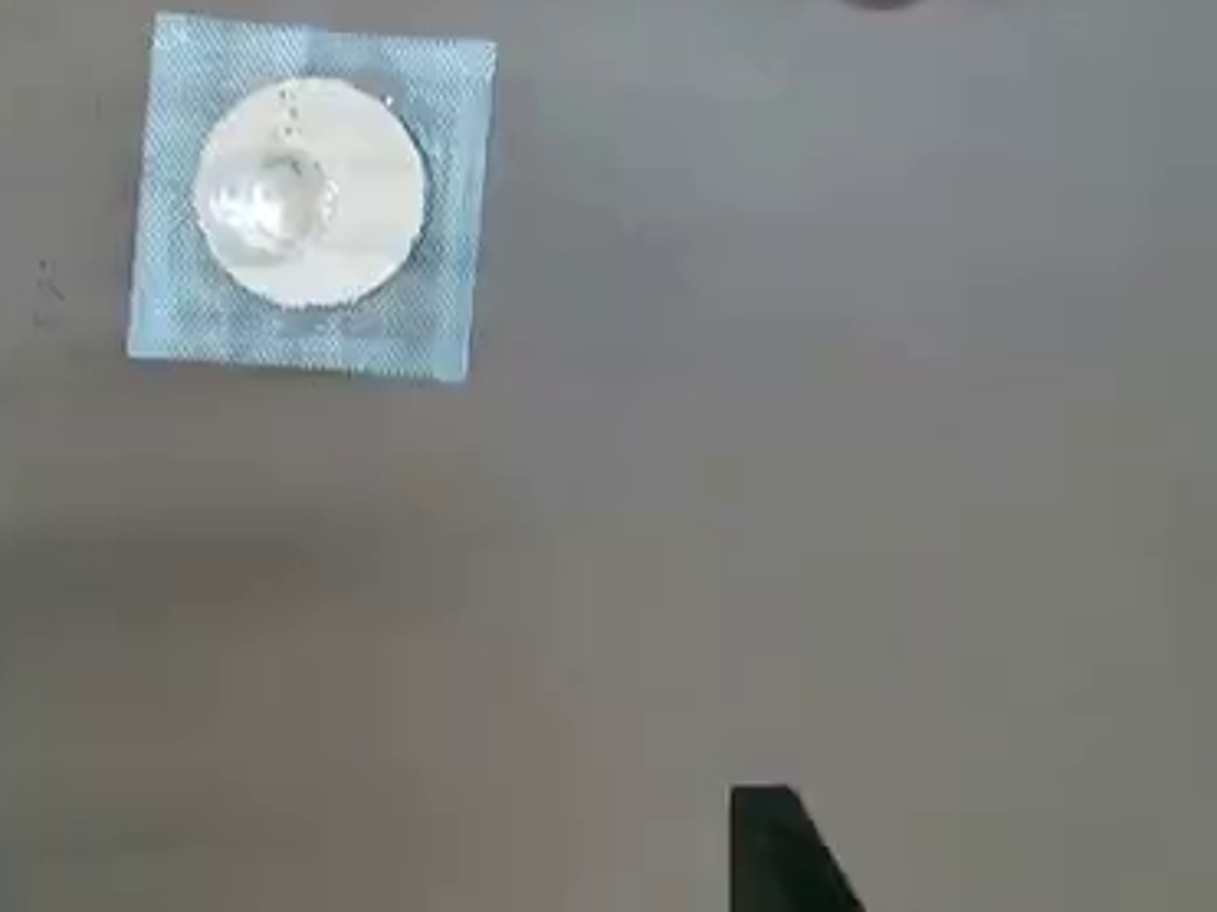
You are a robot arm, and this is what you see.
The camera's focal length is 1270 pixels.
Question: Depth to the pale round disc at (313, 175), please.
(A) 5.6 in (B) 10.0 in (C) 18.1 in
Answer: C

Question: Planning a pinch grasp on the pale round disc at (313, 175): how wide is it?
(A) 3.3 in (B) 8.4 in (C) 2.0 in (D) 5.2 in
Answer: A

